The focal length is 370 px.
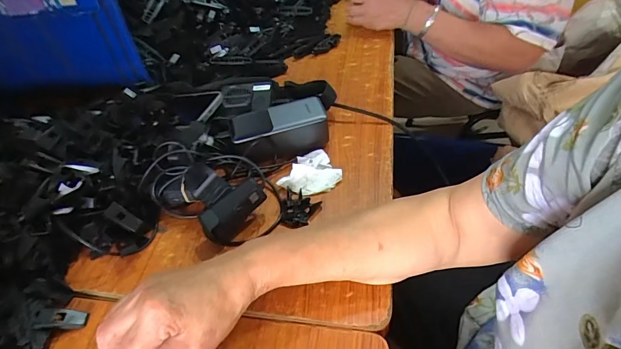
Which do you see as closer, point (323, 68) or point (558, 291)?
point (558, 291)

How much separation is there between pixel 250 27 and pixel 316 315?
625 mm

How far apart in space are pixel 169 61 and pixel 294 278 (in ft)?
1.714

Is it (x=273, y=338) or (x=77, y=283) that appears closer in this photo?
(x=273, y=338)

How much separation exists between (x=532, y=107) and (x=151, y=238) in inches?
31.57

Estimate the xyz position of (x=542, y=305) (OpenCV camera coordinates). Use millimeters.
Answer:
(149, 85, 240)

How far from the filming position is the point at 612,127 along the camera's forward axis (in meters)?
0.204

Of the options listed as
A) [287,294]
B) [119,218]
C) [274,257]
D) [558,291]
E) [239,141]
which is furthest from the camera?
[239,141]

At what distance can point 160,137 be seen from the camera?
1.536 ft

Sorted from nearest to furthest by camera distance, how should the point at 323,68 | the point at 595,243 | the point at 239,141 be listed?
the point at 595,243 < the point at 239,141 < the point at 323,68

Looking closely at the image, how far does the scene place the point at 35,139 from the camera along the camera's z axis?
421 mm

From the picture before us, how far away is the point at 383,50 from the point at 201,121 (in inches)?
16.60

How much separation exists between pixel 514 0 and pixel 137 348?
0.806m

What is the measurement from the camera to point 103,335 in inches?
11.53

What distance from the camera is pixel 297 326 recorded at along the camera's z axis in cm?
34.4

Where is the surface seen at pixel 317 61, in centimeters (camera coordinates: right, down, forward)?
(1.3, -22.1, 72.9)

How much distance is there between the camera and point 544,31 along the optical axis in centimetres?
70.0

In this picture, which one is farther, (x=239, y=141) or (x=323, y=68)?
(x=323, y=68)

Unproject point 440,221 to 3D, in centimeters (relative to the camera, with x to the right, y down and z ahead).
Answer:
(11.9, 4.3, 34.0)

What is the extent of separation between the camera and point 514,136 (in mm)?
1010

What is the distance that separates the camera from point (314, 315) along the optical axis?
35.0 cm

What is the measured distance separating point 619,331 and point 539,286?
0.231ft

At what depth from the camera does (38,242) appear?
398 millimetres
